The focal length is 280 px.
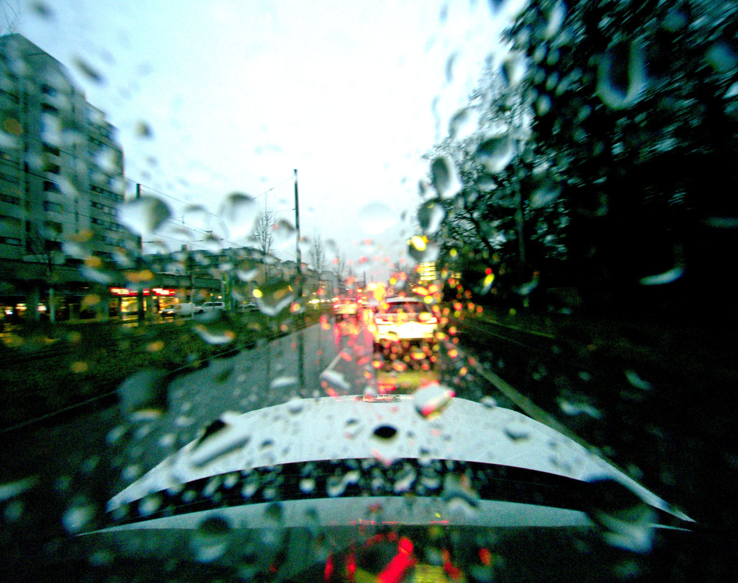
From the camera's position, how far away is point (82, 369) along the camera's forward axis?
19.5 feet

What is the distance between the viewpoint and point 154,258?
31113 mm

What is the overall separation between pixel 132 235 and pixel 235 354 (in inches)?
2982

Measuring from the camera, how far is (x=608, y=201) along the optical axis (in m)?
6.12

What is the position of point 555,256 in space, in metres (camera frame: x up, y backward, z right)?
(1.25, -10.49, 6.90)

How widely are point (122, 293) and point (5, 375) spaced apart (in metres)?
44.1

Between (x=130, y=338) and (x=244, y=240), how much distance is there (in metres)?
6.12

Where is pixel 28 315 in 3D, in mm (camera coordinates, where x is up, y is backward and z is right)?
(-2749, -29775, -37229)

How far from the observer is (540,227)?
38.1ft

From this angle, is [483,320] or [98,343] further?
[483,320]

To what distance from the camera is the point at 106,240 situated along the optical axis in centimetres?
5111

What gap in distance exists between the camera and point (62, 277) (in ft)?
101

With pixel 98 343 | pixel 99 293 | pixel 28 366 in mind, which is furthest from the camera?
pixel 99 293

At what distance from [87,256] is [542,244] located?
61153 mm

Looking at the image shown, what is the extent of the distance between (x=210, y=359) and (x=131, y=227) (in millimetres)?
76625

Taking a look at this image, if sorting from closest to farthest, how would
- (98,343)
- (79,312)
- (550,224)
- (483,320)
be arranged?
1. (550,224)
2. (98,343)
3. (483,320)
4. (79,312)

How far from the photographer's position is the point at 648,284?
6287 millimetres

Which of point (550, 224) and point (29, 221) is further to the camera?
point (29, 221)

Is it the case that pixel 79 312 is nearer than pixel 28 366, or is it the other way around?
pixel 28 366

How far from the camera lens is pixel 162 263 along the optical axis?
3145 cm

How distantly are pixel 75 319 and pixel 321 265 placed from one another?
41.8 meters

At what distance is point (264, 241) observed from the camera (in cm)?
1316

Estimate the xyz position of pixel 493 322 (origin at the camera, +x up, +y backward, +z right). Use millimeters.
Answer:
(-1473, -12432, 5356)
